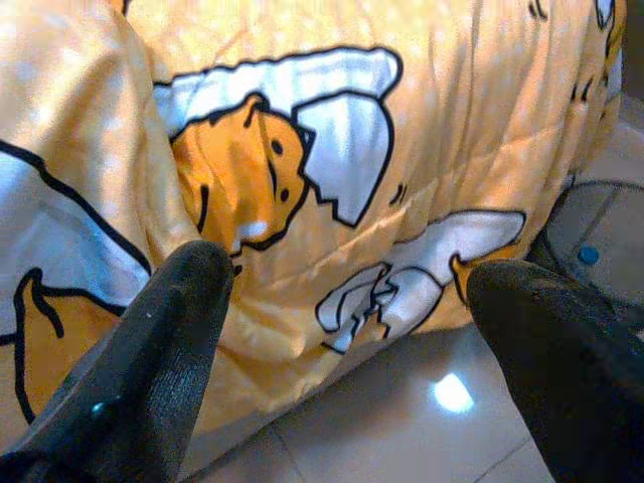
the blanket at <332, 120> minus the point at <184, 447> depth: 0.246m
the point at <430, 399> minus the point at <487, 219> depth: 0.280m
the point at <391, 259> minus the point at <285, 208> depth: 0.130m
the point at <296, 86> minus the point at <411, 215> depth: -0.091m
